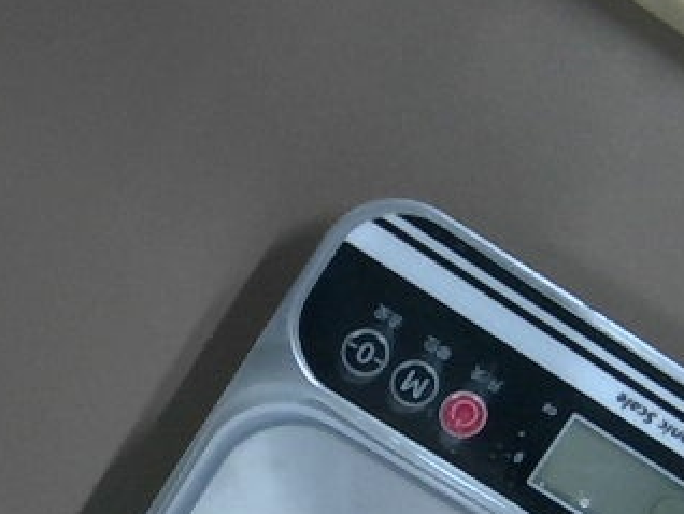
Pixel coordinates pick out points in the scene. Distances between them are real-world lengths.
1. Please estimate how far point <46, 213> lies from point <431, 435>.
about 11.2 cm
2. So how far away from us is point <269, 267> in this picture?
about 25.9 cm
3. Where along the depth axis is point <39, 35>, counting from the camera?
about 25.1 cm
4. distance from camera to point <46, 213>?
about 25.4 cm
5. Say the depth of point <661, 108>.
about 26.6 cm
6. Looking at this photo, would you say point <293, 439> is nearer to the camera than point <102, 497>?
yes
